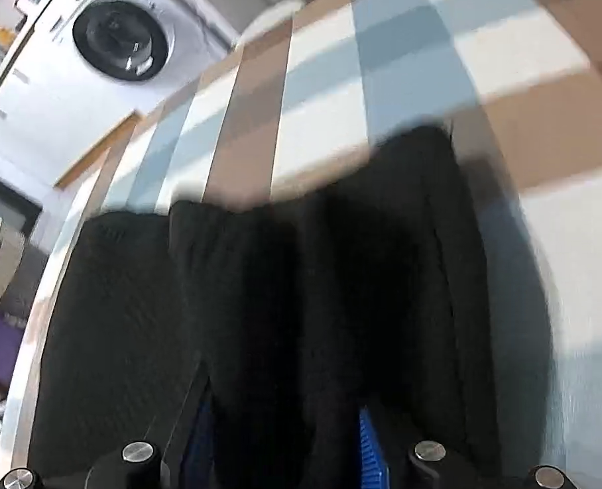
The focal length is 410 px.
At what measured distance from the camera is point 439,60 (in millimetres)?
220

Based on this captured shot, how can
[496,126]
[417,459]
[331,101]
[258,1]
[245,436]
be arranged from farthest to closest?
[258,1] → [331,101] → [496,126] → [245,436] → [417,459]

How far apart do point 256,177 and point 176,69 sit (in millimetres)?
1838

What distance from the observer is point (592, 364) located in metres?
0.104

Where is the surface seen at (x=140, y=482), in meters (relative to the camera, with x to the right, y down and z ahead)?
(-0.030, 0.045, 0.064)

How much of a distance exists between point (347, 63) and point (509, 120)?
146 mm

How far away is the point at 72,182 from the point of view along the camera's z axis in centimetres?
267.1

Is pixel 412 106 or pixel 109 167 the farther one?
pixel 109 167

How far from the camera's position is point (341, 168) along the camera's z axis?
221mm

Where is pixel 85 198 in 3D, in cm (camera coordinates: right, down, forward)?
(-30.4, -7.0, 51.9)

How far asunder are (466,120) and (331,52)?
16.1 cm

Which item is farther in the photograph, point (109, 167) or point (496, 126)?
point (109, 167)

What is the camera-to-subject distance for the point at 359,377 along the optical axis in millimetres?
108

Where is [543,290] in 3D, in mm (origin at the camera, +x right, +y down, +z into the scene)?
(86, 15, 125)

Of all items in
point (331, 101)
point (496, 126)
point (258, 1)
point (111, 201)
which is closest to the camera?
point (496, 126)

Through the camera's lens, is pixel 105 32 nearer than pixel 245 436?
No

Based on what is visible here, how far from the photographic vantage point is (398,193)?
15.2 cm

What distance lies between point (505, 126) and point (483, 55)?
0.206 ft

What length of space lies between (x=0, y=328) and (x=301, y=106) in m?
1.651

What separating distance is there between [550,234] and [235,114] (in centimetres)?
27.8

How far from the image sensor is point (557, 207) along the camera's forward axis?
13.8 cm

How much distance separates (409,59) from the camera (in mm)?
237

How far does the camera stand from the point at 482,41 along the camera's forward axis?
20.7 centimetres
